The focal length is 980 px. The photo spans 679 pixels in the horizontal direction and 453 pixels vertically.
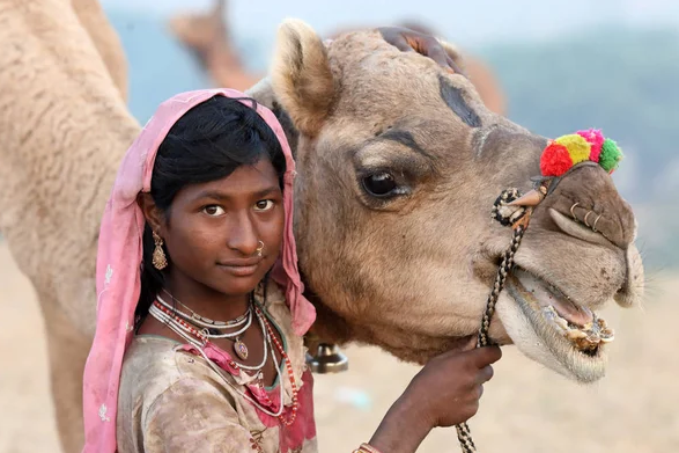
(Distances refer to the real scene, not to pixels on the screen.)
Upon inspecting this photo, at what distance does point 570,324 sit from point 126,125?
6.93 feet

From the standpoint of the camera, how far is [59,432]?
453cm

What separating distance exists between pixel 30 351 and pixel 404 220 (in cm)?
770

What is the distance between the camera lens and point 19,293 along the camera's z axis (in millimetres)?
12210

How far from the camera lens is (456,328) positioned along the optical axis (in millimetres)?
2708

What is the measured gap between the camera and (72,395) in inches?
176

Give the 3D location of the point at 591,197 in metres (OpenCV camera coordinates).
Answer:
(0.62, -0.07, 2.38)

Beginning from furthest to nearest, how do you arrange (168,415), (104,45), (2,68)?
(104,45)
(2,68)
(168,415)

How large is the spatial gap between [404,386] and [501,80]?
17.9 m

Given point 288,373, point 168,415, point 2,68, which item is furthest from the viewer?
point 2,68

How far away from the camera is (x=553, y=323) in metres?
2.41

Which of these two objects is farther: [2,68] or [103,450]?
[2,68]

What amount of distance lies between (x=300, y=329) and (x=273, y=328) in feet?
0.29

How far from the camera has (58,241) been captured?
3775mm

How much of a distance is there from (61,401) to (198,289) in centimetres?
226

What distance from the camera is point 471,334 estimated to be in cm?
268

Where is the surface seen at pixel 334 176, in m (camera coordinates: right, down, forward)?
(-0.01, -0.15, 2.89)

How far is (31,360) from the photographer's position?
30.7 feet

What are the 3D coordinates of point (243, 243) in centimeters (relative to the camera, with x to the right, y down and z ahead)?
(-23, 4, 239)

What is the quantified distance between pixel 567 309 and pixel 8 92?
2.64m

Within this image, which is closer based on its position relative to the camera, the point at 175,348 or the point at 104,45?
the point at 175,348

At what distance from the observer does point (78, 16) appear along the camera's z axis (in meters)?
4.76

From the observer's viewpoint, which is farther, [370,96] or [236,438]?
[370,96]
